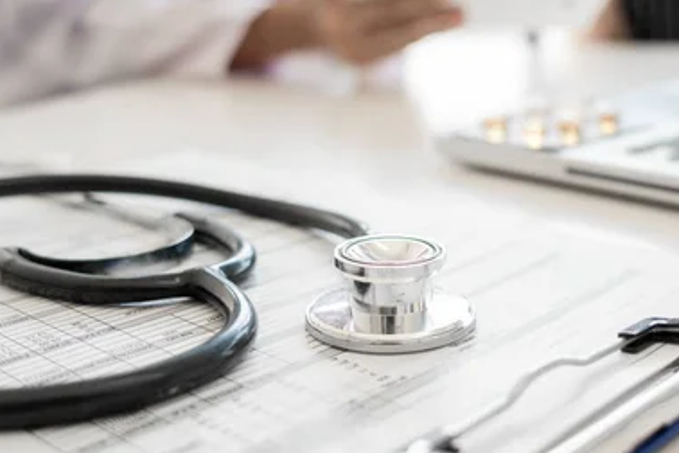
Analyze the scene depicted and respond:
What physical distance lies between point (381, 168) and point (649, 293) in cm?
27

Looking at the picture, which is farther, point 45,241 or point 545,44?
point 545,44

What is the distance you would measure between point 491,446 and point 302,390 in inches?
2.4

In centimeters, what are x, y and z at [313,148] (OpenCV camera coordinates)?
(-2, -5, 65)

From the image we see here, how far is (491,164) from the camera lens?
556 millimetres

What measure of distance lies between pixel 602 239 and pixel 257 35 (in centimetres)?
61

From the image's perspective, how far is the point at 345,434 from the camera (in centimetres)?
25

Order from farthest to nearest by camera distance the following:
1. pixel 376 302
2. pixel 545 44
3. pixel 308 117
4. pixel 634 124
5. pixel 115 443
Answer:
pixel 545 44
pixel 308 117
pixel 634 124
pixel 376 302
pixel 115 443

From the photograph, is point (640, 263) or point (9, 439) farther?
point (640, 263)

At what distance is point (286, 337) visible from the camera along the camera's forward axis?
315 mm

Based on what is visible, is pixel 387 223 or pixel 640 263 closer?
pixel 640 263

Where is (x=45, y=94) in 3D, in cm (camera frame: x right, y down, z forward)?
(-30, -13, 102)

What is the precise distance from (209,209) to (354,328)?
0.55ft

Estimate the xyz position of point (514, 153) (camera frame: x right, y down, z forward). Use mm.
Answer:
(97, -40, 542)

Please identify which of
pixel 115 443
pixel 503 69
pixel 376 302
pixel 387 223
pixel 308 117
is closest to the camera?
pixel 115 443

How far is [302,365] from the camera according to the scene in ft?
0.96

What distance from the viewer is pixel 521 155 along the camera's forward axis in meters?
0.54

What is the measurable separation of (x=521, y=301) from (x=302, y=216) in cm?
12

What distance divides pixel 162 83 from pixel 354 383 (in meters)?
0.71

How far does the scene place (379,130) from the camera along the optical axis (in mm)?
712

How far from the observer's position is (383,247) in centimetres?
31

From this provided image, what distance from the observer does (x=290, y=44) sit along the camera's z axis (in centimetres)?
98

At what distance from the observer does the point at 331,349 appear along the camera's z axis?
0.30m
